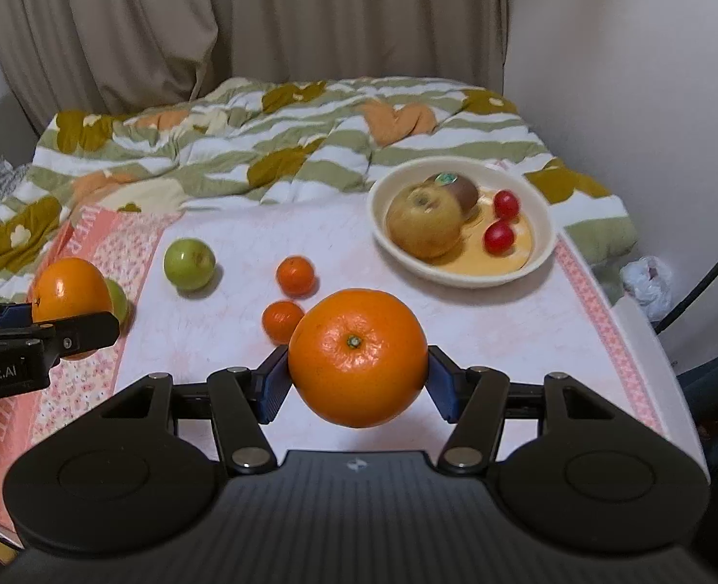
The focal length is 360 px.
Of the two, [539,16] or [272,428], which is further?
[539,16]

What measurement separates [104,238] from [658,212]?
42.65 inches

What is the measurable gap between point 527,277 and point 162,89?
4.716ft

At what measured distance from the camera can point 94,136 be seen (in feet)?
2.667

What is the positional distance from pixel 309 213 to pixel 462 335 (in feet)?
0.727

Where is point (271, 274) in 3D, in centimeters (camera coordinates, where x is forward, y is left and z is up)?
(35.0, 8.6, 1.7)

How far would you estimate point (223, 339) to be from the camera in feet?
0.999

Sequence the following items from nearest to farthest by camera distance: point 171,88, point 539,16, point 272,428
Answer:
point 272,428 < point 539,16 < point 171,88

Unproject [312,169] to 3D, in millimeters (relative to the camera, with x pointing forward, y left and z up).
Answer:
(702, 96, 248)

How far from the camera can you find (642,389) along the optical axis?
23.0 centimetres

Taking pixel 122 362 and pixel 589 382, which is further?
pixel 122 362

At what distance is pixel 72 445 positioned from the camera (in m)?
0.049

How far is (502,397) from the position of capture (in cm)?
8.2

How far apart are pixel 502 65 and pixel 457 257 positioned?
4.134 ft

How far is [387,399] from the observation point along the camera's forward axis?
0.116m

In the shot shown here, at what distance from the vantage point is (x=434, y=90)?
3.465 feet

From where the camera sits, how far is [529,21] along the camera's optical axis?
0.864m

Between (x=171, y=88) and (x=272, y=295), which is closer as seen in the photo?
(x=272, y=295)

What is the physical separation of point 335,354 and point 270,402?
0.027 m

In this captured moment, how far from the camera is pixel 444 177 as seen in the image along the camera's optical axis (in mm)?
363

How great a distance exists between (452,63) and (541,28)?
0.505 m

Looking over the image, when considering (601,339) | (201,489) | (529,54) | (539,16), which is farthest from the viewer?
(529,54)

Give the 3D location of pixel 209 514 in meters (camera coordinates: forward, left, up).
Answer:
(0.043, 0.022, -0.034)
